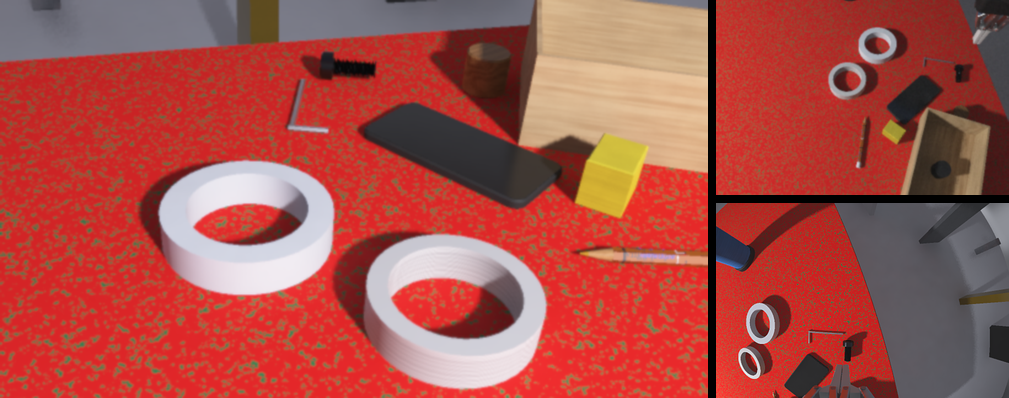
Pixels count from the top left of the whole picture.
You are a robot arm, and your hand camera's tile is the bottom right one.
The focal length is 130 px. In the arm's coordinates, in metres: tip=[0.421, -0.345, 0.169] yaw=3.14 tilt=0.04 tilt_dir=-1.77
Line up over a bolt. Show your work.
Bolt: pixel (848, 349)
Going straight down, the gripper lands at: (845, 346)
Offset right in the image ≈ 0.006 m
Offset up in the image ≈ -0.009 m
Image right, in the arm's axes = (cos(yaw), sin(yaw)) = (cos(3.14), sin(3.14)) = (-1.000, 0.002)
Image up, in the arm's axes = (-sin(yaw), cos(yaw)) = (-0.002, -1.000)
Move = offset right * image right + offset up * image up = 0.006 * (-1.000, 0.002) + (-0.009) * (-0.002, -1.000) = (-0.006, 0.009) m
Target = tip + move = (0.421, -0.345) + (-0.006, 0.009) = (0.415, -0.336) m
Distance to move = sqrt((-0.006)^2 + 0.009^2) = 0.011 m
Lined up before the move (within 0.02 m)? 0.011 < 0.02, so yes
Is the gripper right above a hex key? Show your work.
Hex key: pixel (821, 332)
Going straight down, the gripper lands at: (845, 346)
Offset right in the image ≈ -0.055 m
Offset up in the image ≈ 0.028 m
Image right, in the arm's axes = (cos(yaw), sin(yaw)) = (cos(3.14), sin(3.14)) = (-1.000, 0.002)
Image up, in the arm's axes = (-sin(yaw), cos(yaw)) = (-0.002, -1.000)
Move = offset right * image right + offset up * image up = -0.055 * (-1.000, 0.002) + 0.028 * (-0.002, -1.000) = (0.055, -0.028) m
Target = tip + move = (0.421, -0.345) + (0.055, -0.028) = (0.476, -0.373) m
Distance to move = sqrt(0.055^2 + (-0.028)^2) = 0.062 m
Lined up (within 0.02 m)? 0.062 >= 0.02, so no
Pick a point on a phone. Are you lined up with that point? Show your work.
Phone: pixel (806, 376)
Going straight down, the gripper lands at: (845, 346)
Offset right in the image ≈ -0.104 m
Offset up in the image ≈ -0.089 m
Image right, in the arm's axes = (cos(yaw), sin(yaw)) = (cos(3.14), sin(3.14)) = (-1.000, 0.002)
Image up, in the arm's axes = (-sin(yaw), cos(yaw)) = (-0.002, -1.000)
Move = offset right * image right + offset up * image up = -0.104 * (-1.000, 0.002) + (-0.089) * (-0.002, -1.000) = (0.104, 0.089) m
Target = tip + move = (0.421, -0.345) + (0.104, 0.089) = (0.525, -0.256) m
Distance to move = sqrt(0.104^2 + 0.089^2) = 0.137 m
Lined up (within 0.02 m)? 0.137 >= 0.02, so no
